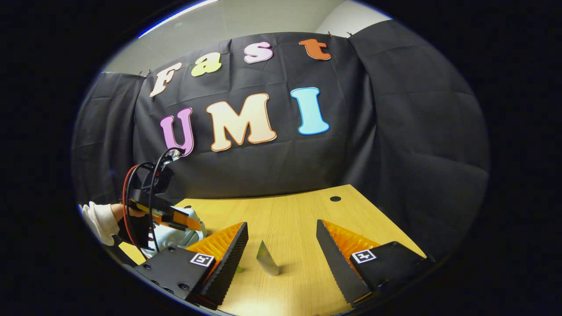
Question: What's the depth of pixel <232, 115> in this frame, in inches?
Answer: About 26.3 inches

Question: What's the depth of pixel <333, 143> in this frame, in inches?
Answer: About 27.6 inches

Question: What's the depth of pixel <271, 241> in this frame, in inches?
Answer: About 15.9 inches

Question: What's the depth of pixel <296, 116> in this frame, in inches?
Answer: About 26.8 inches

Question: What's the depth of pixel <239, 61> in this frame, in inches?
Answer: About 24.5 inches

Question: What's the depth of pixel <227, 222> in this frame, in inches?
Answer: About 20.6 inches

